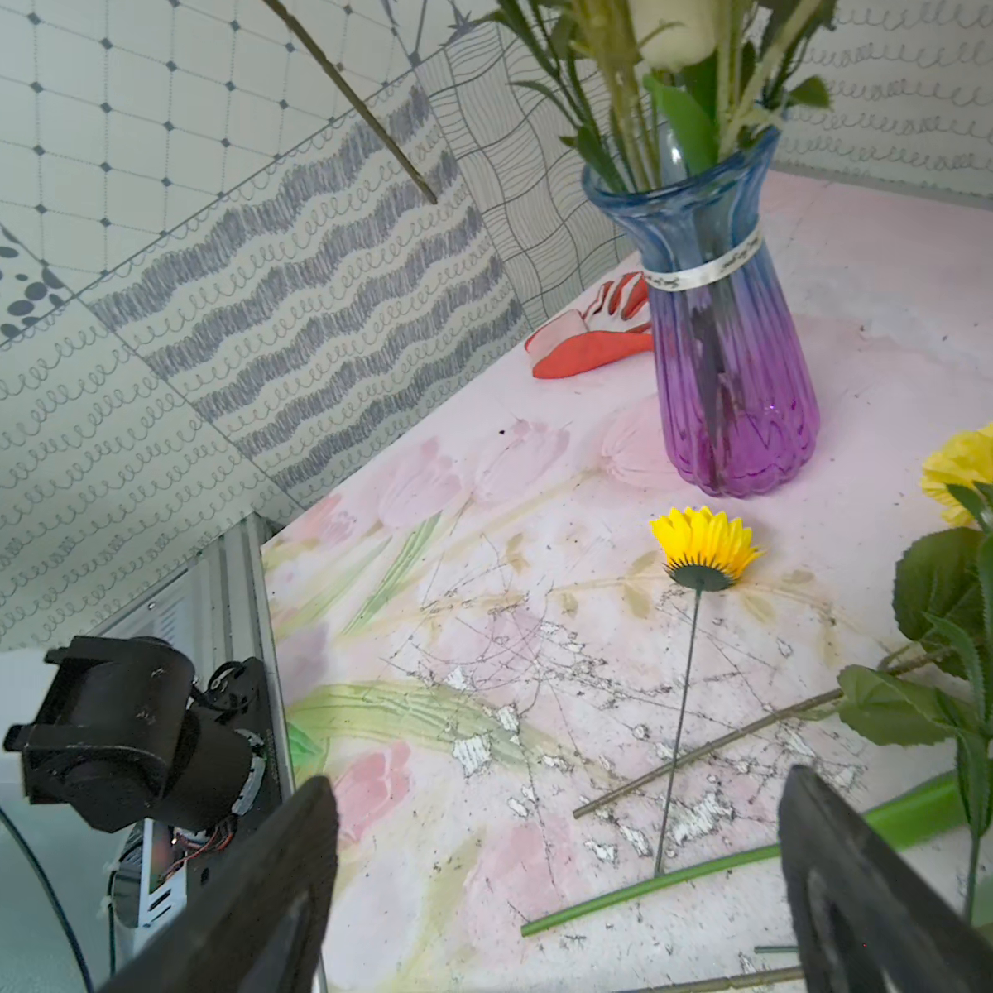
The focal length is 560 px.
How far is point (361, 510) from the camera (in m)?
0.572
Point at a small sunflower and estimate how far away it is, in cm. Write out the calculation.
Location: (703, 543)
Endpoints: (666, 561), (750, 529)
Size in the image = √((750 - 666)² + (561 - 529)²) = 90 px
Physical size ≈ 5.5 cm
Distance = focal length · physical size / size in the image = 560 · 5.5 / 90 = 34.2 cm
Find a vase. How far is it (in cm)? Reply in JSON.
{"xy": [736, 398], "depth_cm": 33.2}
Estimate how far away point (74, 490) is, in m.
0.551
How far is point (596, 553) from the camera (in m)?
0.421
